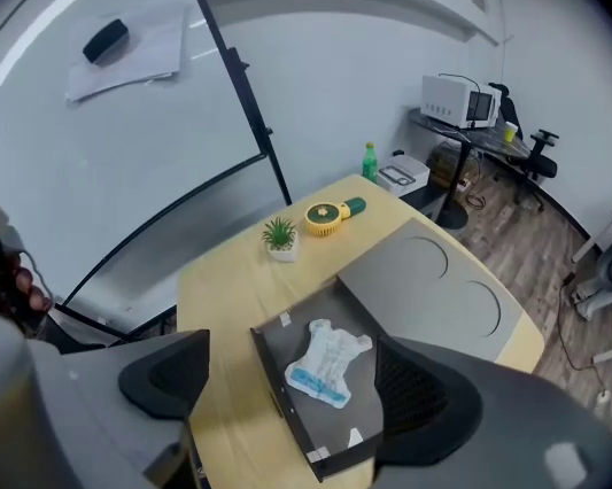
What distance is the spot at (316, 350) from the camera at? Use mm. -> 210 mm
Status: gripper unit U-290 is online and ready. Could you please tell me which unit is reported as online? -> The unit reported as online is U-290.
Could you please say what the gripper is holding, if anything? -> The gripper does not appear to be holding anything.
Between the spot at (353, 126) and the box @ (272, 381), which is further from where the shot was taken? -> the spot at (353, 126)
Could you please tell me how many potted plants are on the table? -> There is one potted plant on the table.
Compute the norm of the vector from the spot at (265, 130) to the spot at (316, 350). Use mm. -> 557 mm
Kindly provide the distance between the spot at (332, 256) and the box @ (272, 381). Use mm. -> 239 mm
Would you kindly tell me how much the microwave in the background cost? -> Sorry, I can't tell its price.
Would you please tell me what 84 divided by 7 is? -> It is 12.
